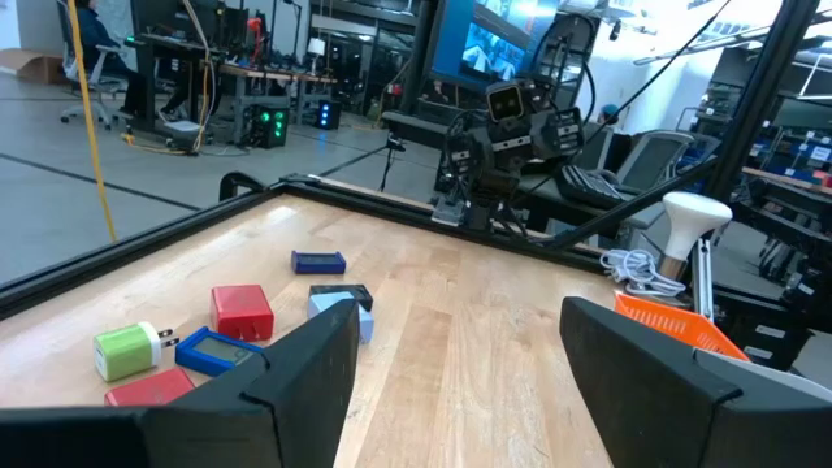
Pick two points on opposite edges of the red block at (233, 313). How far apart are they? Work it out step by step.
Real size: about 5.1 cm
Edges: (212, 313), (272, 313)
Size in pixels = 272 - 212 = 60 px
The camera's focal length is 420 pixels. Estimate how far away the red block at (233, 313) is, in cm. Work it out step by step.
Depth = focal length * real size / size in pixels = 420 * 5.1 / 60 = 35.7 cm
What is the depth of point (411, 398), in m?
0.351
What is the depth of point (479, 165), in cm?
58.9
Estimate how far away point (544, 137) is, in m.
0.552
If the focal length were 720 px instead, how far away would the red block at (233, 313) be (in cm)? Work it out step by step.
Depth = focal length * real size / size in pixels = 720 * 5.1 / 60 = 61.2 cm
